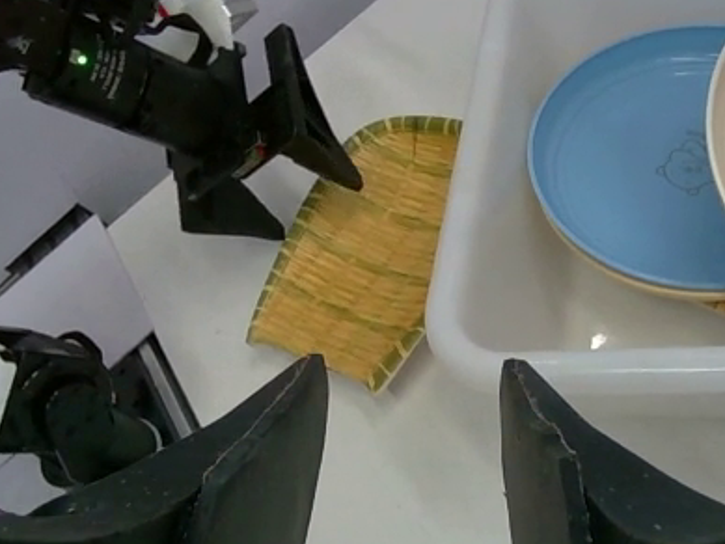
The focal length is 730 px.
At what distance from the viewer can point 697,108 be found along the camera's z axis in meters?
0.438

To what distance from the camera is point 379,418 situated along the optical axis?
1.572ft

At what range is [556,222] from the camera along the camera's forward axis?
39.9 cm

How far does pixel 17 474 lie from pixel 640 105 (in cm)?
55.1

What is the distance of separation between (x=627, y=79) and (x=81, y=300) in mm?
511

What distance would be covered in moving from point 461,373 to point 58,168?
54.8cm

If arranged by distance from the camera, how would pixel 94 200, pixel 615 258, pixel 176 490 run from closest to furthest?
pixel 176 490 < pixel 615 258 < pixel 94 200

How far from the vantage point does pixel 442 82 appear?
0.623 meters

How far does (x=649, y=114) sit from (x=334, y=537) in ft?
1.079

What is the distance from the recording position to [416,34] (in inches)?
26.56

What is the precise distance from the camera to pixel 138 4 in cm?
43.8

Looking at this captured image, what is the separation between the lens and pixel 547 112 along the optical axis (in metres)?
0.445

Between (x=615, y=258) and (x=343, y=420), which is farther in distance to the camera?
(x=343, y=420)

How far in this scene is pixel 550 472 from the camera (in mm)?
86

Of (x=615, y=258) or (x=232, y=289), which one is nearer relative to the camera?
(x=615, y=258)

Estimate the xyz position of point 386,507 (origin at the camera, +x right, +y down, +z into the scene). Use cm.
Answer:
(1.5, 14.4, 44.2)

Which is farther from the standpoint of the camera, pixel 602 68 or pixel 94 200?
pixel 94 200

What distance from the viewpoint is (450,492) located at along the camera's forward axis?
0.428 metres

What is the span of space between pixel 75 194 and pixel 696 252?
607mm

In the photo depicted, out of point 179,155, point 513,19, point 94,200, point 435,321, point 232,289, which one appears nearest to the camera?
point 435,321

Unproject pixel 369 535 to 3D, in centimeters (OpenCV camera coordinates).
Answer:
(0.5, 16.0, 43.8)

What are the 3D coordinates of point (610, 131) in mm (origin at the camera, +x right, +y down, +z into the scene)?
(155, -88, 445)

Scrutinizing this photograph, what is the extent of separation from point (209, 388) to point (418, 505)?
0.205 metres
